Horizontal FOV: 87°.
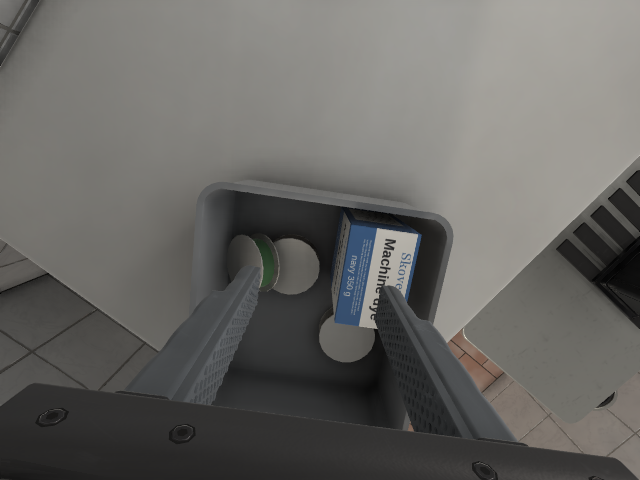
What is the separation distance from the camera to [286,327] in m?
0.443

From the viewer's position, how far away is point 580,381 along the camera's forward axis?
708 mm

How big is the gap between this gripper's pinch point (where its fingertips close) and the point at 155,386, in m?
0.124

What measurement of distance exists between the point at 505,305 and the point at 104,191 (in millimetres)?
707

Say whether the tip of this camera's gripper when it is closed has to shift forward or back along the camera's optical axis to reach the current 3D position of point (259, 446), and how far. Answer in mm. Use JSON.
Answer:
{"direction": "back", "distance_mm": 142}

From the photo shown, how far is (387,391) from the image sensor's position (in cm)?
40.8

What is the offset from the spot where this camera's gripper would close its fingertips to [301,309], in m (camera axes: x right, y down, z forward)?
(-0.023, 0.057, 0.231)

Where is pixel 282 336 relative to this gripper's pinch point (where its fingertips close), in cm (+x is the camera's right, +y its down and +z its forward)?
(-4.9, 9.4, 24.0)

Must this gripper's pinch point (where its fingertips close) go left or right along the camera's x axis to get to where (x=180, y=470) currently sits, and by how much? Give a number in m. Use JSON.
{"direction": "left", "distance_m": 0.022}

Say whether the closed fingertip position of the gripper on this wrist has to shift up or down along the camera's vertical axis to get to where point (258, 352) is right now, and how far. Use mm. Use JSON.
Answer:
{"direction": "down", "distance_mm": 117}

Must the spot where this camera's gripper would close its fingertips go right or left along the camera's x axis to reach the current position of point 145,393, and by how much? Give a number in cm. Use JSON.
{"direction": "left", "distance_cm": 4.3}

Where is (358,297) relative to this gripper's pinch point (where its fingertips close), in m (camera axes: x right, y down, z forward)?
(0.034, 0.017, 0.088)

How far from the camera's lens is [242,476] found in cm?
5.7

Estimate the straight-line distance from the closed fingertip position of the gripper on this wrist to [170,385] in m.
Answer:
0.122

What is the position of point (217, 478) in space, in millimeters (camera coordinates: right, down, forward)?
(-17, 40, 56)

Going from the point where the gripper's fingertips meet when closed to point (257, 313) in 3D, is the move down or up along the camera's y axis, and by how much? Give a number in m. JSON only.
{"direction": "down", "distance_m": 0.062}

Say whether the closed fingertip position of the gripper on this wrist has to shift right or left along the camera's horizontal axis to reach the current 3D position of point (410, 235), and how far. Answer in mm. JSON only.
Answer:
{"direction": "right", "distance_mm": 76}

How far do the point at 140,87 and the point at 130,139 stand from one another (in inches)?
2.34

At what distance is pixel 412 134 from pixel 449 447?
1.219 ft

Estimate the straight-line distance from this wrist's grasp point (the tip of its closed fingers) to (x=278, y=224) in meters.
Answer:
0.219
